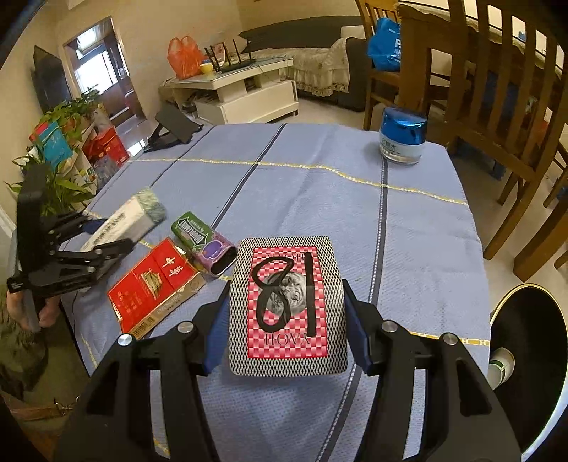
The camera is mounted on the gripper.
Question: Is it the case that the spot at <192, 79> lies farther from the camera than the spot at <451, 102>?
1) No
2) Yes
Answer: 2) Yes

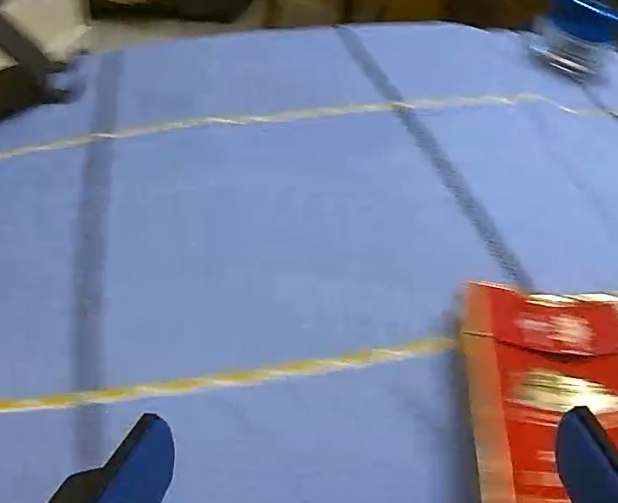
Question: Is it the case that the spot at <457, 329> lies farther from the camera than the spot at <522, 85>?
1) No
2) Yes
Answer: 1) No

